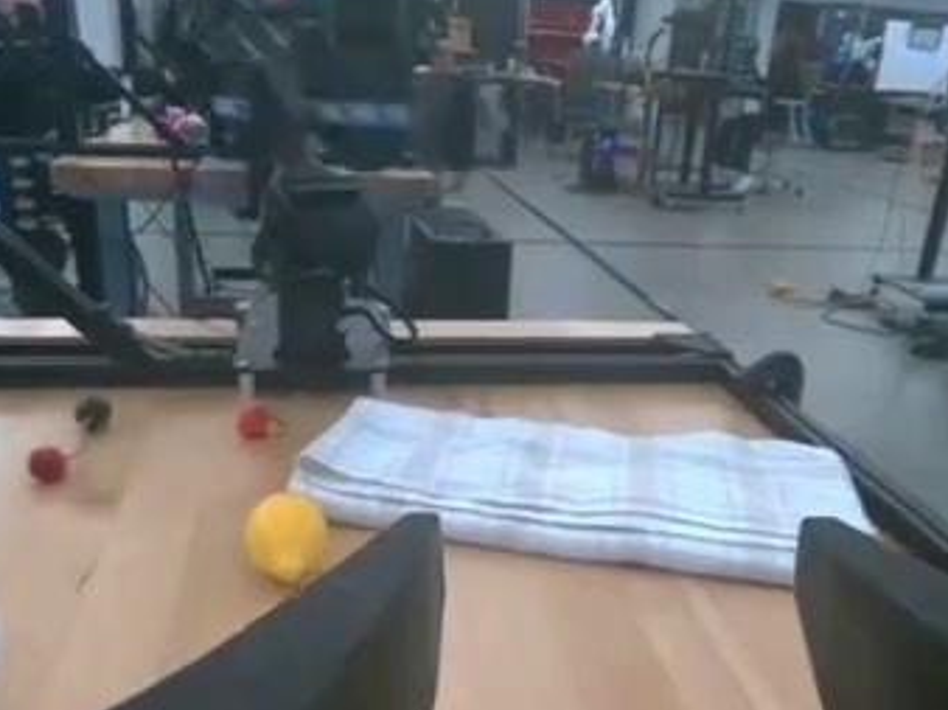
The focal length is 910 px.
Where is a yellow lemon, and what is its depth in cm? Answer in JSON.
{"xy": [284, 526], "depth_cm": 47.3}
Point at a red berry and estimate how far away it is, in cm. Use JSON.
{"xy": [49, 461], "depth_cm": 56.6}
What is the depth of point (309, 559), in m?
0.476
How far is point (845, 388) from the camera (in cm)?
333.7
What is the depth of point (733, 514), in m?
0.546
